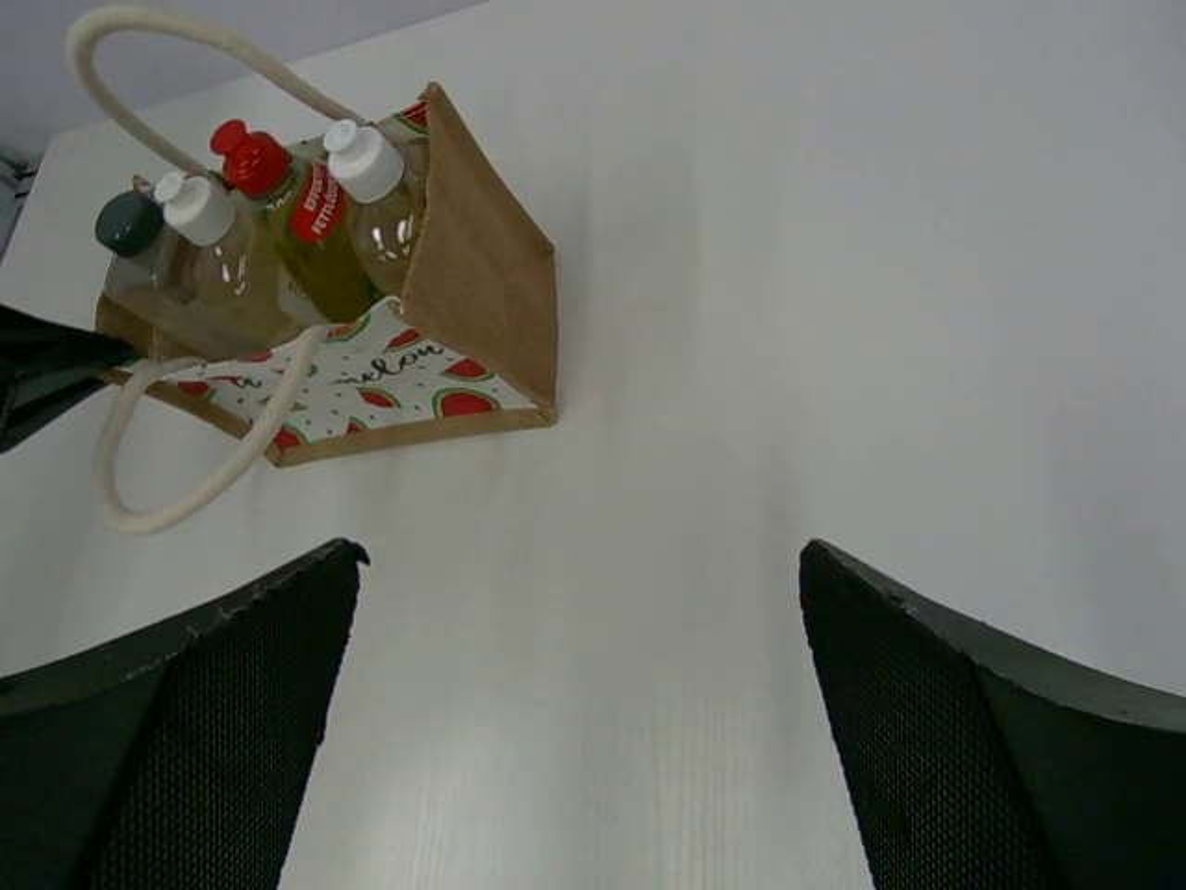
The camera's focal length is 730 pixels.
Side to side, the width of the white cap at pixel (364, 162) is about 3.9 centimeters.
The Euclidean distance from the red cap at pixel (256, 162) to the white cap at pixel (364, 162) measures 5.2 centimeters.
